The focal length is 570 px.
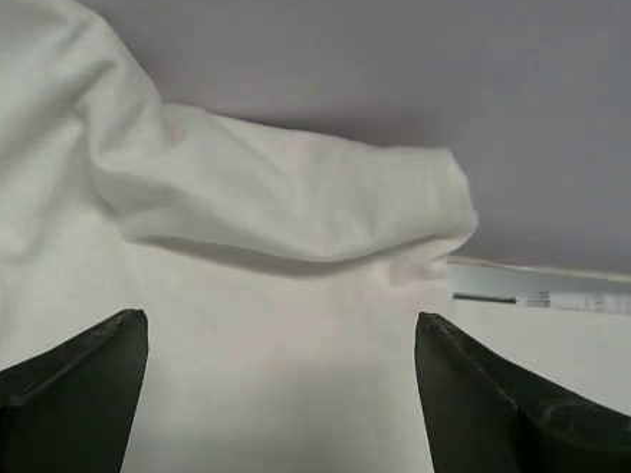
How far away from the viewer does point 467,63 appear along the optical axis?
0.663ft

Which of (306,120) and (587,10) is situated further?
(306,120)

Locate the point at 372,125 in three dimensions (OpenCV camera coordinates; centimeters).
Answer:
(2.4, -4.6, 23.8)

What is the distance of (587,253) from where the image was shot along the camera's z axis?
0.343 metres

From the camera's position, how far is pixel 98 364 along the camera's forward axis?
11.4 centimetres

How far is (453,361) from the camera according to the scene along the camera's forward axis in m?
0.110

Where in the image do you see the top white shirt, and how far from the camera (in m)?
(66, 199), 0.209 m

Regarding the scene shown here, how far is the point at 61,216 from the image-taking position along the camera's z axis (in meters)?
0.207

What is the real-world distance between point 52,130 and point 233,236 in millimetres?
80

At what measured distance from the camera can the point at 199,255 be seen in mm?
213

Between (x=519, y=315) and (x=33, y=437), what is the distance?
297mm

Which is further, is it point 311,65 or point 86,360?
point 311,65

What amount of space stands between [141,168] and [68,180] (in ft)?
0.095

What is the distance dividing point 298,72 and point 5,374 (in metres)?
0.149

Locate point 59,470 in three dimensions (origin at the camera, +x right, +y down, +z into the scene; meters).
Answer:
(-0.045, 0.041, 0.095)

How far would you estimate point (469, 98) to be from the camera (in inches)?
8.62

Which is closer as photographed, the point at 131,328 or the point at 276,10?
the point at 131,328

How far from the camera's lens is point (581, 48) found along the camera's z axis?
0.630 feet
